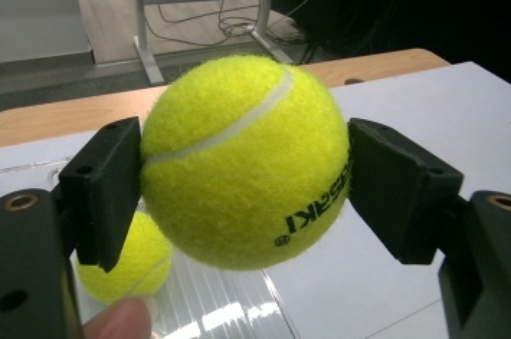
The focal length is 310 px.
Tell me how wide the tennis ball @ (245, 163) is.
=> 5.3 centimetres
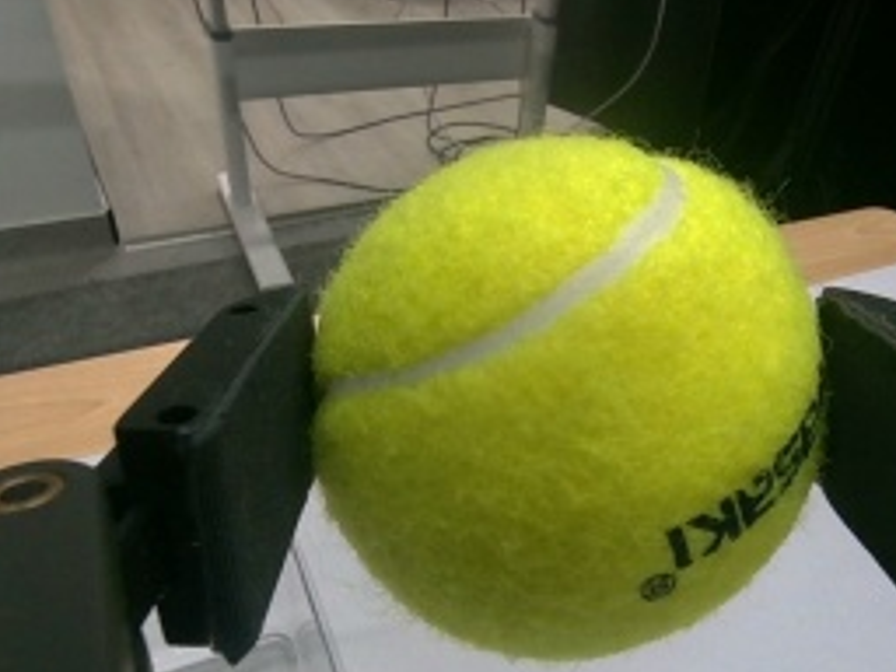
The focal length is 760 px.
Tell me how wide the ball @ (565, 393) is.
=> 5.3 centimetres
